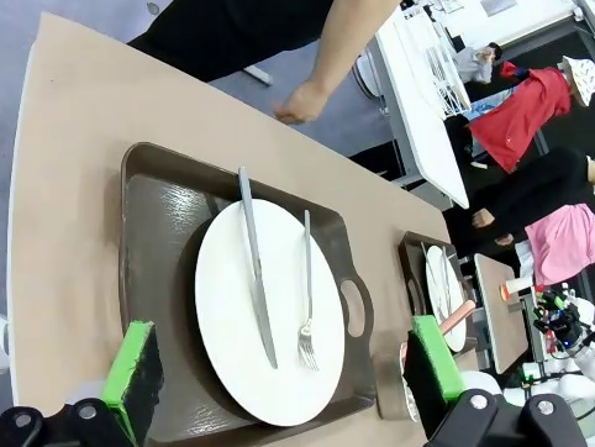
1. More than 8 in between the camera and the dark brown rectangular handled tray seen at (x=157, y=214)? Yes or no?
Yes
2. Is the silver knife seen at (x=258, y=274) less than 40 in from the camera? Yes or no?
Yes
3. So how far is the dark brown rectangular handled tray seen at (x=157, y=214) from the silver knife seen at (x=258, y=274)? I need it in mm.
Around 127 mm
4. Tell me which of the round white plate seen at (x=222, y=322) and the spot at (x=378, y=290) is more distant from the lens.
The spot at (x=378, y=290)
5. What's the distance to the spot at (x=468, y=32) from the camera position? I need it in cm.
Around 429.6 cm
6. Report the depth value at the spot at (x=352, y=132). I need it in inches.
Around 126.0 in
